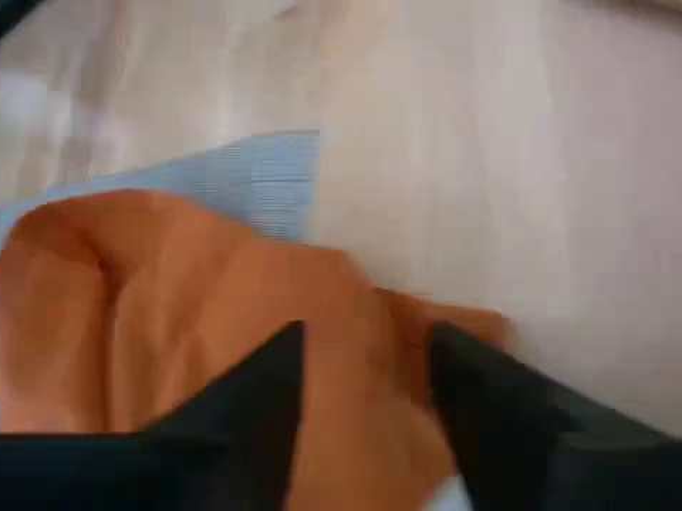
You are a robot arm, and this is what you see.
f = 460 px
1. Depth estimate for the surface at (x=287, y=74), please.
19.5cm
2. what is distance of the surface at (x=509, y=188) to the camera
13.0cm
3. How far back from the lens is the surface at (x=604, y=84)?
12.4cm
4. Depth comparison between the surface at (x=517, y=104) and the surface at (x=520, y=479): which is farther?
The surface at (x=517, y=104)
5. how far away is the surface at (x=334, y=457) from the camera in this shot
12.1cm
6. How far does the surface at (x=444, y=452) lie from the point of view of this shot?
11.3cm
